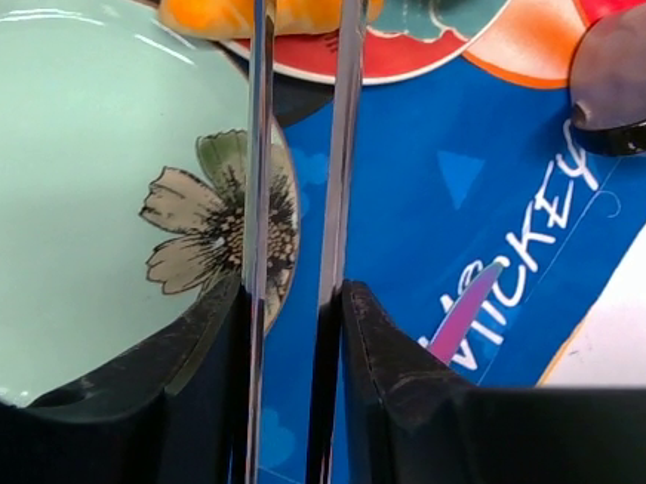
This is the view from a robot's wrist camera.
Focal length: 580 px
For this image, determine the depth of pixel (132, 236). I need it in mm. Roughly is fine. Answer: About 262 mm.
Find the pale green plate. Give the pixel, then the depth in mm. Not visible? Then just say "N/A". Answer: (0, 194), 238 mm
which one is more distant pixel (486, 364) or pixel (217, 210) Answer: Pixel (486, 364).
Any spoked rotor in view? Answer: No.
